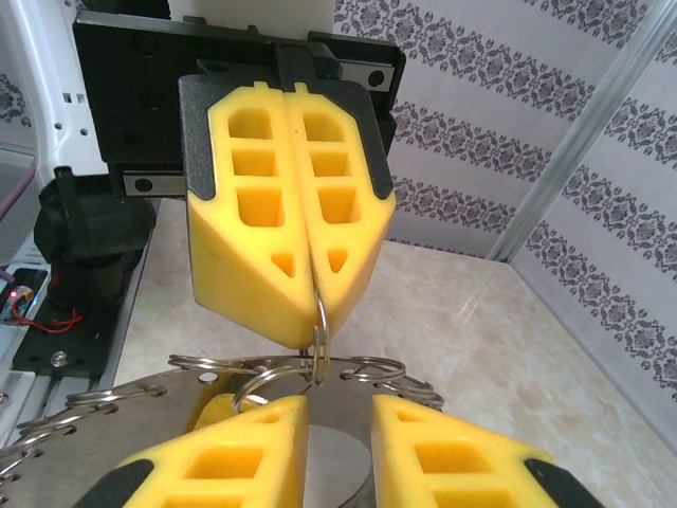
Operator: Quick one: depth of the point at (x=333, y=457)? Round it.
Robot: Along the camera's viewing axis, the point at (x=333, y=457) is 39 centimetres out.
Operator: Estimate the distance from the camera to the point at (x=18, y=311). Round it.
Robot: Relative to the camera, the point at (x=18, y=311) sits at a depth of 39 centimetres.
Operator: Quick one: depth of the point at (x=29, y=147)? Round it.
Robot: The range from the camera to the point at (x=29, y=147) is 61 centimetres.
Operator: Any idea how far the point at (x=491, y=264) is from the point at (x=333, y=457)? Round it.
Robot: The distance of the point at (x=491, y=264) from the point at (x=333, y=457) is about 61 centimetres.
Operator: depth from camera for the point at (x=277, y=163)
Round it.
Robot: The z-distance from the camera to the point at (x=277, y=163) is 10 centimetres.
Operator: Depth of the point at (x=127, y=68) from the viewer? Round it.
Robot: The camera is separated from the point at (x=127, y=68) by 11 centimetres.
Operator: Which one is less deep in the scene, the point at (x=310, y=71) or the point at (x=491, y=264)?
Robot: In the depth comparison of the point at (x=310, y=71) and the point at (x=491, y=264), the closer one is the point at (x=310, y=71).
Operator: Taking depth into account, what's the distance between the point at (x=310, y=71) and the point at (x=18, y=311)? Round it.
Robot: The distance of the point at (x=310, y=71) from the point at (x=18, y=311) is about 41 centimetres.
